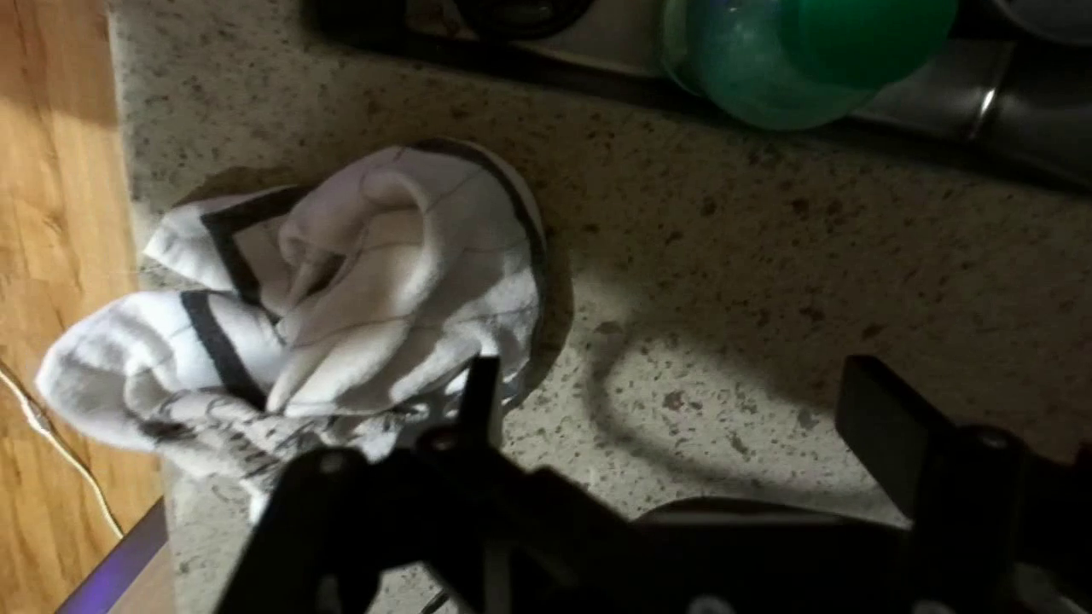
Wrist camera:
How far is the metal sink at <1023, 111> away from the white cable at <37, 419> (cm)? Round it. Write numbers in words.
Two hundred one centimetres.
